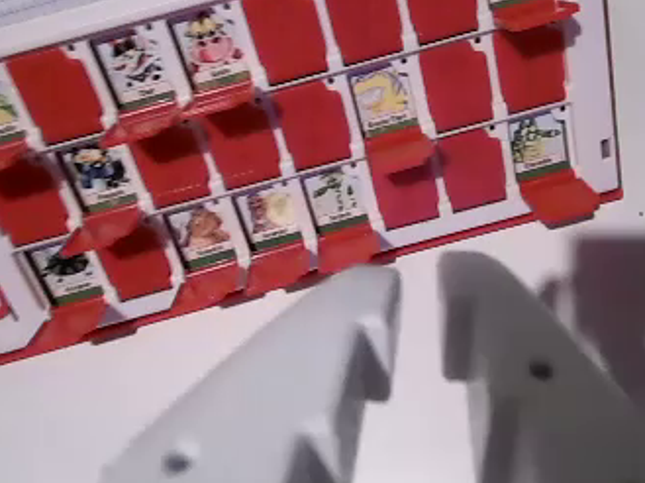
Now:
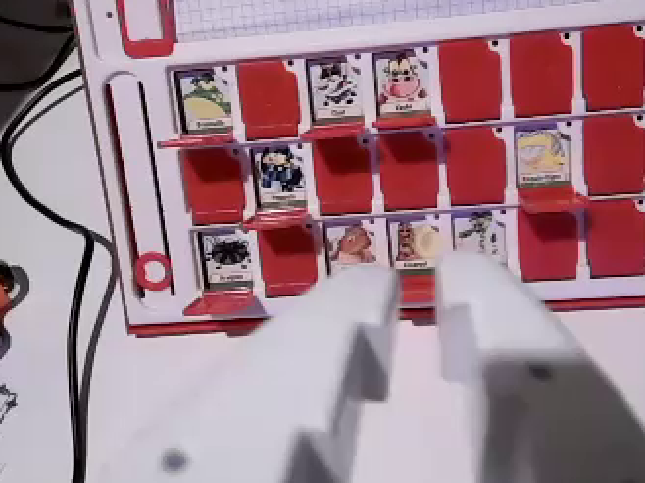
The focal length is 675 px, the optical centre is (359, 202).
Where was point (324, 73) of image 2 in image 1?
[117, 50]
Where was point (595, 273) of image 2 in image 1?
[457, 208]
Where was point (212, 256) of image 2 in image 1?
[50, 270]
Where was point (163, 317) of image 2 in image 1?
[13, 344]
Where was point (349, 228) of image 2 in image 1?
[194, 212]
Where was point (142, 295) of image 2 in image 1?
out of view
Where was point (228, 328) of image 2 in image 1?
[92, 339]
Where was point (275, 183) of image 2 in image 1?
[97, 182]
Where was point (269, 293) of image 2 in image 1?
[123, 296]
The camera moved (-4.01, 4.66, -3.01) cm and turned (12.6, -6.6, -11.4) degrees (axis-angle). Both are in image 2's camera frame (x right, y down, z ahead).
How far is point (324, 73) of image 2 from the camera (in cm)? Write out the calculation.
Same point in image 1: (117, 50)
Lens distortion: small
Without the rotation = (117, 50) rotated by (-12.6, 6.6, 11.4) degrees = (225, 168)
Parallax in x = 225 - 324 = -99 px
Pixels from centre = 225 - 359 = -134 px
Depth = (focal length * move right - pixels from centre * move ahead) / parallax = (675 * (-4.01) - (-134) * (-3.01)) / (-99) = (-2706.75 - 403.34) / (-99) = -3110.09 / (-99) = 31.4 cm
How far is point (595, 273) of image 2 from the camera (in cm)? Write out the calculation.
Same point in image 1: (457, 208)
Lens distortion: small
Without the rotation = (457, 208) rotated by (-12.6, 6.6, 11.4) degrees = (524, 389)
Parallax in y = 389 - 273 = 116 px
Pixels from centre = 389 - 202 = 187 px
Depth = (focal length * move down - pixels from centre * move ahead) / parallax = (675 * 4.66 - 187 * (-3.01)) / 116 = (3145.5 - (-562.87)) / 116 = 3708.37 / 116 = 32.0 cm
